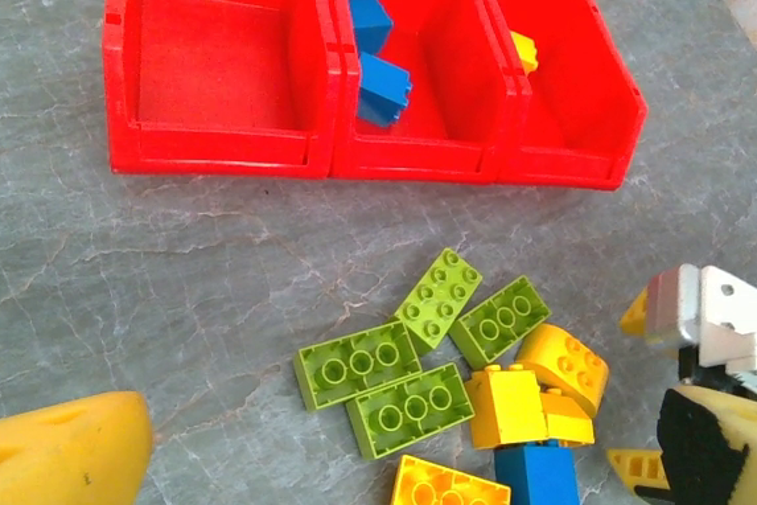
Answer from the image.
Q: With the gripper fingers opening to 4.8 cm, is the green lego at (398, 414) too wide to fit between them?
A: Nope.
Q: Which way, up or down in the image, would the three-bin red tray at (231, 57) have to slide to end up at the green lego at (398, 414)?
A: down
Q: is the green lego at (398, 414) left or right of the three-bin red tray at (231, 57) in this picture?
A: right
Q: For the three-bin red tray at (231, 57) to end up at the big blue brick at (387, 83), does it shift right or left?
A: right
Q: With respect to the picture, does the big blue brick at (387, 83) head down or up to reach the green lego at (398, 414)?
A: down
